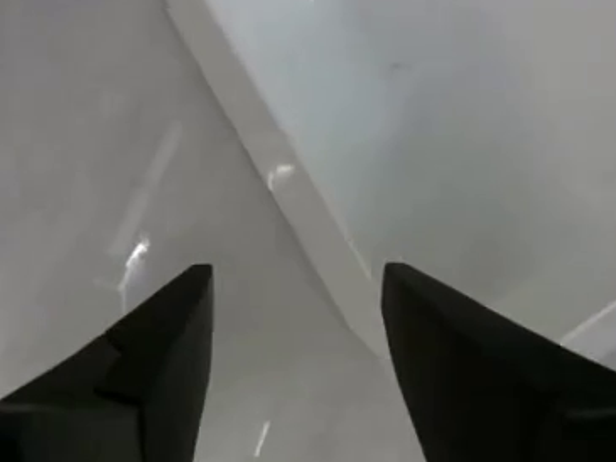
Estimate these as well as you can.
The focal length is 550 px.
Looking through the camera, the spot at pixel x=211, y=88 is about 20.1 cm away.
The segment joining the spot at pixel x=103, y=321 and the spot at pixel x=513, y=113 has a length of 17.9 cm.
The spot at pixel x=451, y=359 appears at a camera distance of 8.2 cm.
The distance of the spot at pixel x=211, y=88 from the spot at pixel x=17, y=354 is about 11.6 cm.
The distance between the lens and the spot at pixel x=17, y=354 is 18.0 cm.
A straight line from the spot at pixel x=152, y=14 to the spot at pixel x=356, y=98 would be 8.4 cm long.
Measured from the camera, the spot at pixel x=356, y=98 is 21.4 cm away.
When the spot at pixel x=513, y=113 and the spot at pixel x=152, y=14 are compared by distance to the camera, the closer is the spot at pixel x=152, y=14.
